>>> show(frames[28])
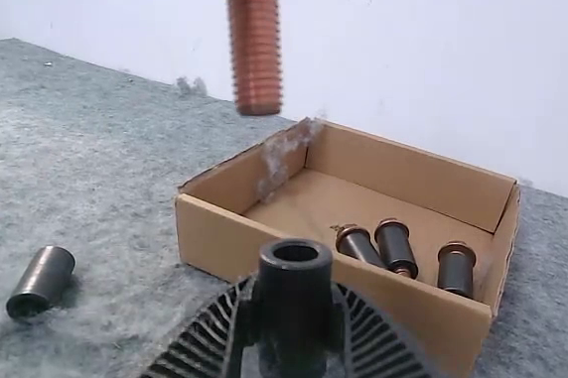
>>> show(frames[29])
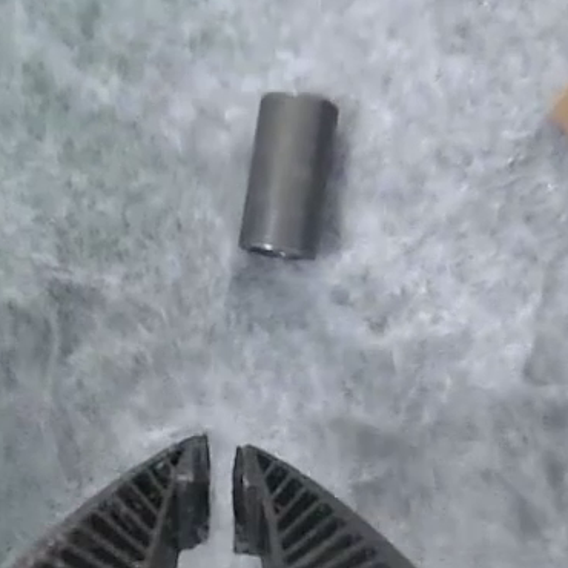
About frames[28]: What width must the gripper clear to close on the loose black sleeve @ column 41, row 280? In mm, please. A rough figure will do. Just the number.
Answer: 22
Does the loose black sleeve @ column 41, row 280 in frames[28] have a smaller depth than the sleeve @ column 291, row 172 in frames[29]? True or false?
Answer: false
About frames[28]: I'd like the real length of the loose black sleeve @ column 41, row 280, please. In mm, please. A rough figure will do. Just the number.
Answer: 39
